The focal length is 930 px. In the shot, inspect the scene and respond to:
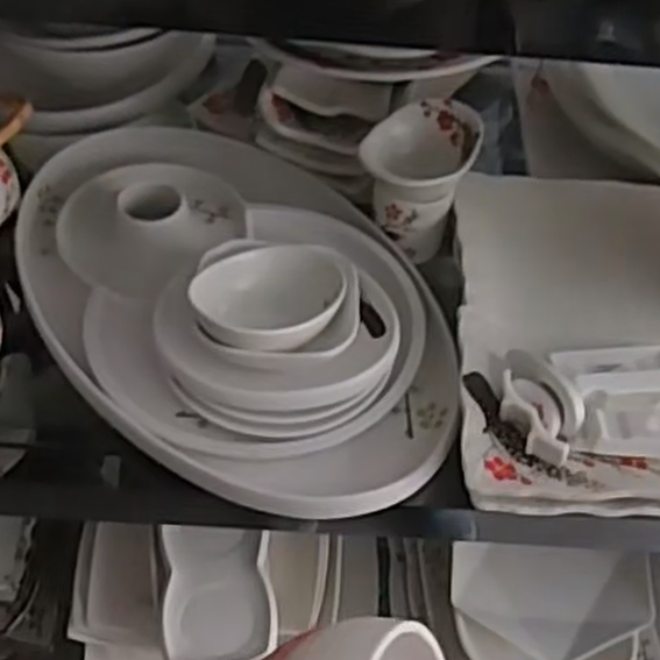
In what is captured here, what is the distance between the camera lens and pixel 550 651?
87.0 cm

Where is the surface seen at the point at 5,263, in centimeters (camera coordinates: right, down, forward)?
(-26.7, -5.3, 78.8)

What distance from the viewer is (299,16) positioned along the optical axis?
1.148 metres

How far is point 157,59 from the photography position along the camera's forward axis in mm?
938

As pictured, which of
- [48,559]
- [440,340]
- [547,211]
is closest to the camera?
[440,340]

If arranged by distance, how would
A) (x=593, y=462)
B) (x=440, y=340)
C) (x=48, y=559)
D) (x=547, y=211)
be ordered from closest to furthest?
(x=593, y=462)
(x=440, y=340)
(x=547, y=211)
(x=48, y=559)

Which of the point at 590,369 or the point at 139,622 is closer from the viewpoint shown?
the point at 590,369

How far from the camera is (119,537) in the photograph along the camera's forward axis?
3.030 ft

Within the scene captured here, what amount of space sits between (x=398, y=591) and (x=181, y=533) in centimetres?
25.6

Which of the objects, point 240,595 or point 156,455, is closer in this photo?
point 156,455

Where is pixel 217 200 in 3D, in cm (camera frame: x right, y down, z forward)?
(-9.8, -11.0, 83.7)

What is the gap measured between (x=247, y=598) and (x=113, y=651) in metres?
0.173

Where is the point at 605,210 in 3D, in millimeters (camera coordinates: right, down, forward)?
(243, -104, 833)

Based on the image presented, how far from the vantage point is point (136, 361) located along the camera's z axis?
70.6 centimetres

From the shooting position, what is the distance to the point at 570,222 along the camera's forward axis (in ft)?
2.709

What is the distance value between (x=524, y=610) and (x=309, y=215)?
43.5 centimetres

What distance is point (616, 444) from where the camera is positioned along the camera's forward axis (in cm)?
63.0

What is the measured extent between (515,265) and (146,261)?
29.9 cm

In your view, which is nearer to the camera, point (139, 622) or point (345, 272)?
point (345, 272)

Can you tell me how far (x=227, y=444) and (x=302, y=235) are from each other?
229mm

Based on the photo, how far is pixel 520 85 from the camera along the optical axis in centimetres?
97.8

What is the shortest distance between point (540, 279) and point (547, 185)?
0.131 m

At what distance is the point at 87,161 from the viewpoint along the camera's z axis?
85.5 cm
